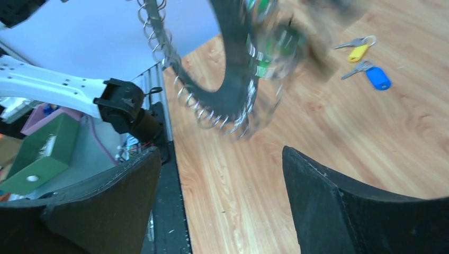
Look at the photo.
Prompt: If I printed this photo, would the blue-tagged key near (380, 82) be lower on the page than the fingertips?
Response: No

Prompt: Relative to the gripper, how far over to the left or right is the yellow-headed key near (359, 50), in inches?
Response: Right by 9.7 inches

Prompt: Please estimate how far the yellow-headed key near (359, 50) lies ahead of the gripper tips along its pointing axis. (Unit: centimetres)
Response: 27.4 centimetres

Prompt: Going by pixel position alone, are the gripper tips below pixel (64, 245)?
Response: No

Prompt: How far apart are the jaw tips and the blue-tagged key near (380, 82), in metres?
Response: 0.326 metres

